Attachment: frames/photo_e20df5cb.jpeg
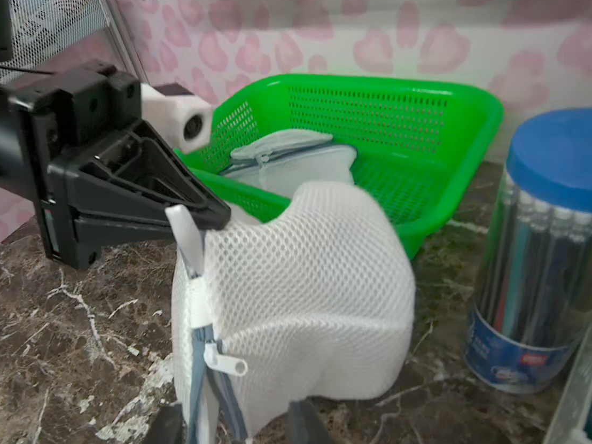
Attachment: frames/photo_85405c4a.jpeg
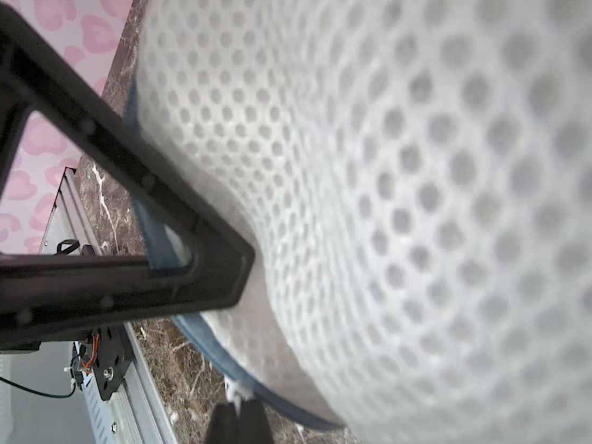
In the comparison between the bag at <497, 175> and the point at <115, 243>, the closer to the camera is the bag at <497, 175>.
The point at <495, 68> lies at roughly 1.9 inches from the camera.
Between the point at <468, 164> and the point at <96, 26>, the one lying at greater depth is the point at <96, 26>.
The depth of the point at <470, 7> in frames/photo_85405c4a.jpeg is 1.9 inches.
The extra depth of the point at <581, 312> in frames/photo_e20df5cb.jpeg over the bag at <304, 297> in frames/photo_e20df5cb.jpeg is 2.6 inches.
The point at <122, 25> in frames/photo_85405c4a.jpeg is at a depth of 21.8 inches.
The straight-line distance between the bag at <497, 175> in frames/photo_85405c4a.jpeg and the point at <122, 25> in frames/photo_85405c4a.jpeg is 26.2 inches.
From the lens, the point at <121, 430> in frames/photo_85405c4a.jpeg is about 13.4 inches away.
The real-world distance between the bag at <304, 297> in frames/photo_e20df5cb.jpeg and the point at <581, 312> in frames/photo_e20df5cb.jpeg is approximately 7.1 inches.
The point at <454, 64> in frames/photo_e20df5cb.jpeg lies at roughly 20.4 inches from the camera.
